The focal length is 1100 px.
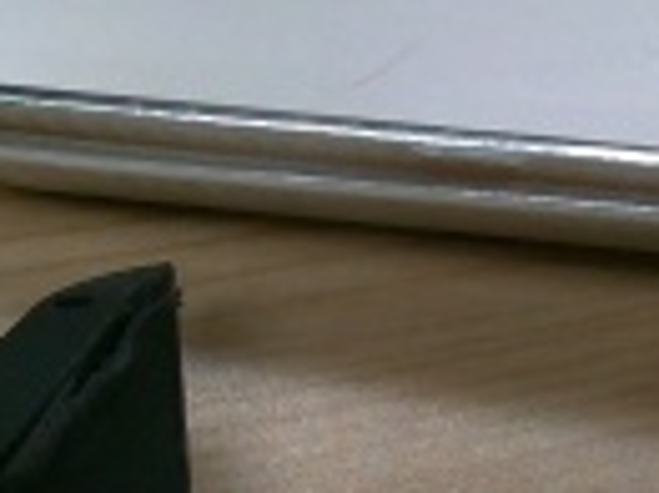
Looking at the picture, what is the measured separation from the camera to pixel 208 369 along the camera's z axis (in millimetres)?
113

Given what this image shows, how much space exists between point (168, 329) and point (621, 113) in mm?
60

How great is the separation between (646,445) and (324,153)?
43 millimetres

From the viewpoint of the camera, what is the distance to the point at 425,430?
108 millimetres

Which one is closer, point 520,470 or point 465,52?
point 520,470

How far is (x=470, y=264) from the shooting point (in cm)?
11.8

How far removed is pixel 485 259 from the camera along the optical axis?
4.66 inches

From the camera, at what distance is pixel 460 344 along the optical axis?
0.113 meters

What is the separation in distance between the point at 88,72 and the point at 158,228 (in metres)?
0.020

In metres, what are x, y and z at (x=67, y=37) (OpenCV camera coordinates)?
(-0.029, -0.024, 0.130)

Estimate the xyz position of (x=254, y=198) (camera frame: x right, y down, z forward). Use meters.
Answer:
(-0.007, -0.005, 0.108)

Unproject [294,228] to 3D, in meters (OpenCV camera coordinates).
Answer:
(-0.003, -0.002, 0.121)

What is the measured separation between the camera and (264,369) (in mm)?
113

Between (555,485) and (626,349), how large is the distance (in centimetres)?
1.7

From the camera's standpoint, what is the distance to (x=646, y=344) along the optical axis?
0.112 meters

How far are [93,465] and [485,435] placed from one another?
46mm

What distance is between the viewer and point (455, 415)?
109 millimetres

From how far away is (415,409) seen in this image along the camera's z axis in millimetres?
109
